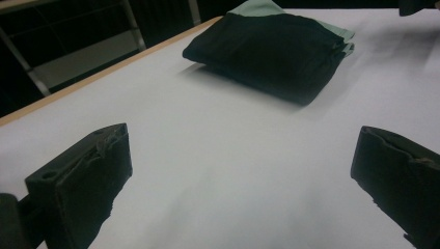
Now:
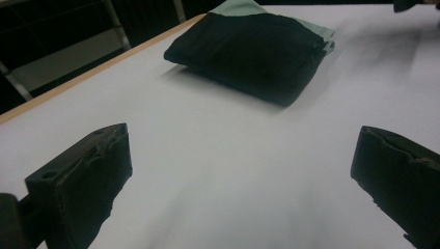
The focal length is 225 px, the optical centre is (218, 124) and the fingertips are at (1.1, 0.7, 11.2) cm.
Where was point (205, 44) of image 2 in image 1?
[224, 42]
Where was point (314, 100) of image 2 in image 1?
[333, 100]
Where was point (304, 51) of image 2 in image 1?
[324, 50]
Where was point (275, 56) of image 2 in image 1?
[294, 55]
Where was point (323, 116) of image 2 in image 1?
[341, 116]
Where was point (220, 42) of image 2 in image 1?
[239, 40]
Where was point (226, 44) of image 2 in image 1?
[245, 42]
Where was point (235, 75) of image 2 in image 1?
[253, 73]
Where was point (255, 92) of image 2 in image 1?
[273, 91]
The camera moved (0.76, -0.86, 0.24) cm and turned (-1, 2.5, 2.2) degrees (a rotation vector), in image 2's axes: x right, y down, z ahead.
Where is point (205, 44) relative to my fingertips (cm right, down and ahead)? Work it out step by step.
In image 1: (224, 42)
Lens distortion: small
Without the rotation = (224, 42) rotated by (1, -2.5, -2.2) degrees = (211, 38)
Shift in x = 211 - 205 = 6 px, too small to triangulate
Depth ≈ 30.3 cm
Right of the camera = (x - centre x) · depth / focal length = (205 - 218) · 30.3 / 225 = -1.8 cm
Down from the camera = (y - centre y) · depth / focal length = (44 - 124) · 30.3 / 225 = -10.8 cm
Offset = (right, down, depth) - fingertips = (-1.8, -10.8, 30.3) - (1.1, 0.7, 11.2) = (-2.9, -11.5, 19.1) cm
Would closing now pinch that exact spot? no
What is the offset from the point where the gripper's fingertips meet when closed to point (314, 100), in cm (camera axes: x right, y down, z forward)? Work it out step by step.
In image 1: (333, 100)
Lens distortion: small
Without the rotation = (333, 100) rotated by (1, -2.5, -2.2) degrees = (320, 92)
Shift in y = 92 - 100 = -8 px, too small to triangulate
Depth ≈ 25.5 cm
Right of the camera = (x - centre x) · depth / focal length = (314 - 218) · 25.5 / 225 = 10.9 cm
Down from the camera = (y - centre y) · depth / focal length = (100 - 124) · 25.5 / 225 = -2.7 cm
Offset = (right, down, depth) - fingertips = (10.9, -2.7, 25.5) - (1.1, 0.7, 11.2) = (9.8, -3.4, 14.3) cm
Would closing now pinch that exact spot? no
